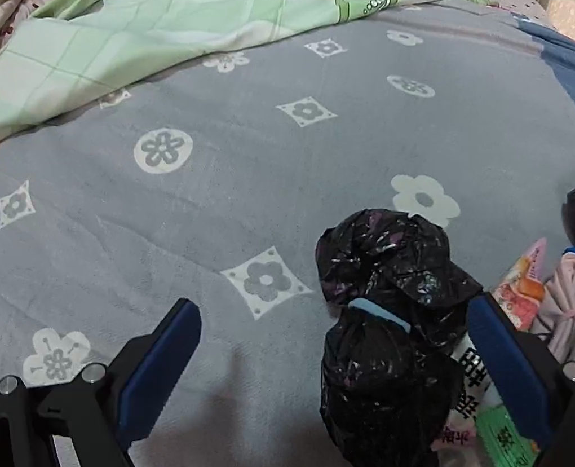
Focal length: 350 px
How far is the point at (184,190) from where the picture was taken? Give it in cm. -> Approximately 21.6 centimeters
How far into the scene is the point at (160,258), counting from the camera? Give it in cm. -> Approximately 18.7 centimeters
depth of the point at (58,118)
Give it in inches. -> Approximately 10.7 inches
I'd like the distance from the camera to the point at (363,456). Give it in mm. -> Approximately 112 millimeters
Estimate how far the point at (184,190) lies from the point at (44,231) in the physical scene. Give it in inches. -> Approximately 4.1 inches
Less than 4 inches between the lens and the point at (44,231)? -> Nope
